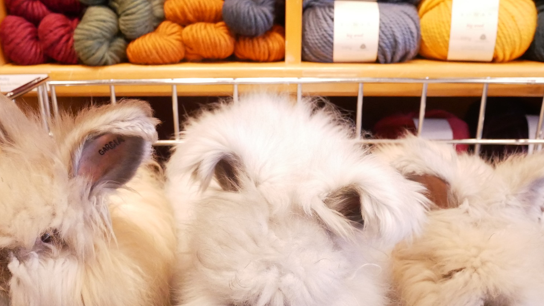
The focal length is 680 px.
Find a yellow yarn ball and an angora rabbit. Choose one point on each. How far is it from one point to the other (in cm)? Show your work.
Yellow yarn ball: at (506, 24), depth: about 86.2 cm
Angora rabbit: at (68, 233), depth: about 62.4 cm
Offset in the image plane: about 55.4 cm
Depth offset = 86.2 - 62.4 = 23.8 cm
Total distance = sqrt(offset in the image plane^2 + depth offset^2) = sqrt(55.4^2 + 23.8^2) = 60.3 cm
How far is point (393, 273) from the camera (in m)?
0.692
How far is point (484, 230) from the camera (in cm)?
66.4
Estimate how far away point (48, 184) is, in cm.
61.8
